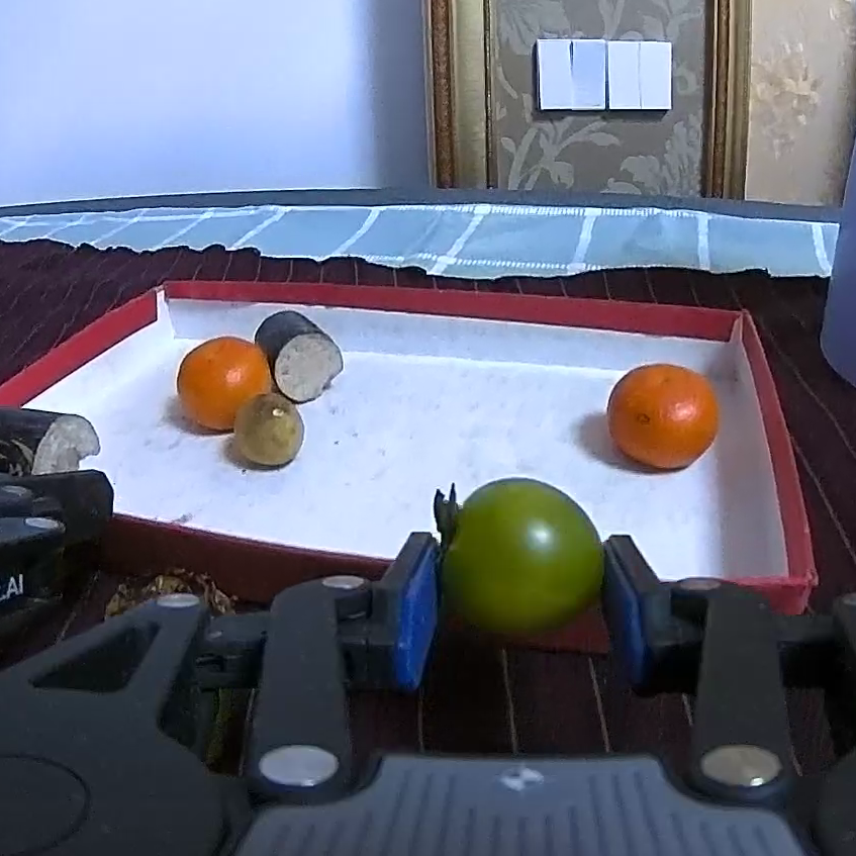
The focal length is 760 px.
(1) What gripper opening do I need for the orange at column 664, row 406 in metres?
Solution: 0.042 m.
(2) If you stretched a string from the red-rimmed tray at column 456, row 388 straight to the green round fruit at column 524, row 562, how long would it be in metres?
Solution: 0.221 m.
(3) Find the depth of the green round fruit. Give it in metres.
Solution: 0.129 m.
